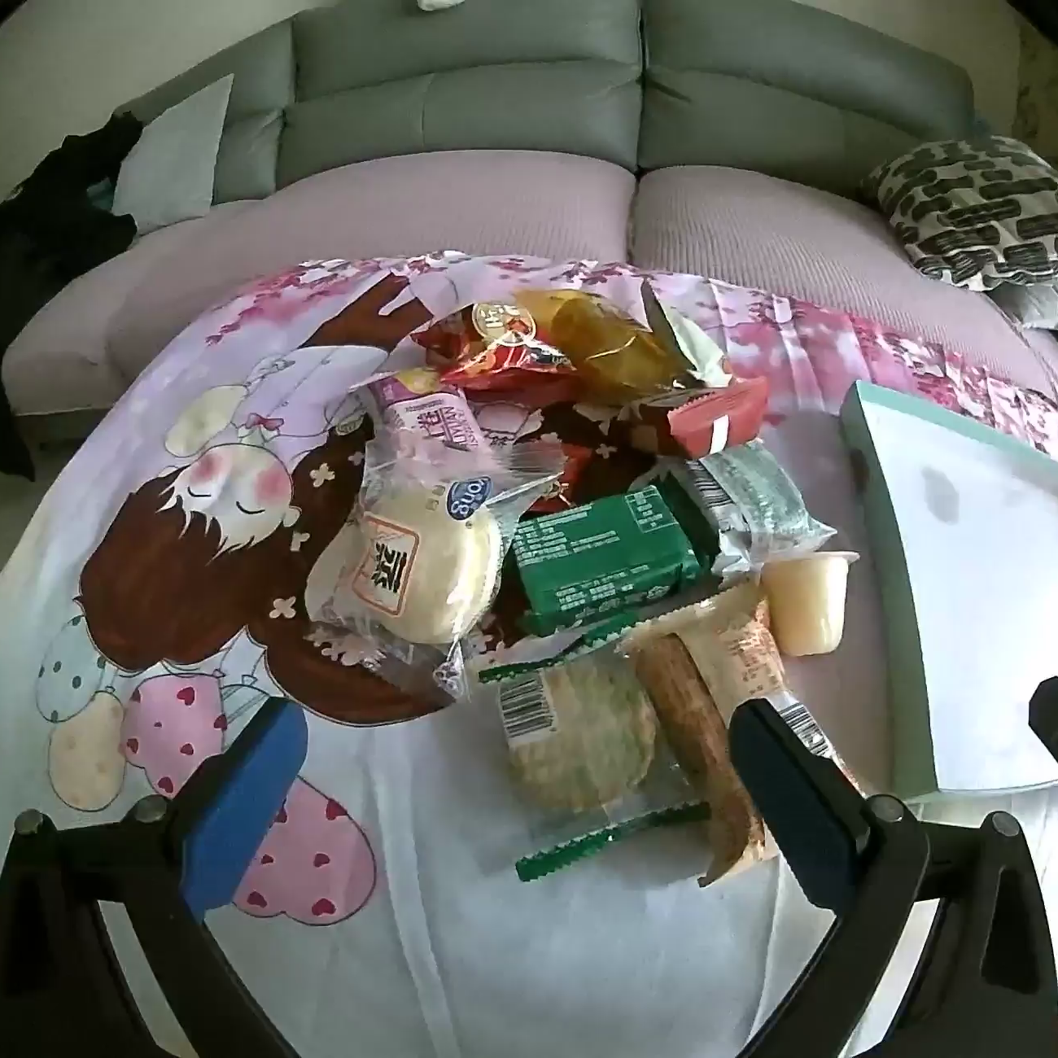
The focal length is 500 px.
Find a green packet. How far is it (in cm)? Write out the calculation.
Location: (614, 553)
Opposite edges: (587, 503), (620, 608)
Size in pixels = sqrt((620 - 587)**2 + (608 - 503)**2) = 110 px
Real size ~ 4.4 cm
Depth = focal length * real size / size in pixels = 500 * 4.4 / 110 = 20.0 cm
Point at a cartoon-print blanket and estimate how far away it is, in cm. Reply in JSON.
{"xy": [161, 585], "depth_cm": 20.9}
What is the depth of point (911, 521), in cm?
20.9
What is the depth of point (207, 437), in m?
0.261
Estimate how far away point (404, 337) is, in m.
0.299
